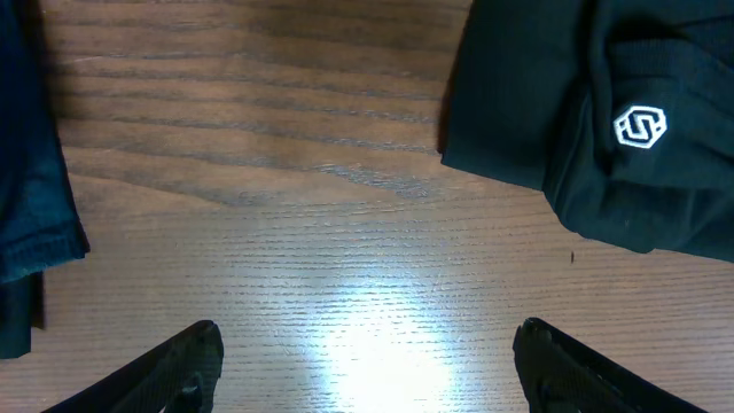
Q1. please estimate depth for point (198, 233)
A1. It's 185 millimeters away.

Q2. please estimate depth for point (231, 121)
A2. It's 176 millimeters away.

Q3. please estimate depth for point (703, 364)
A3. It's 216 millimeters away.

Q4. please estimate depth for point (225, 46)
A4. It's 169 millimeters away.

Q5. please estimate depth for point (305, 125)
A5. It's 178 millimeters away.

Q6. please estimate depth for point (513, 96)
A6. It's 176 millimeters away.

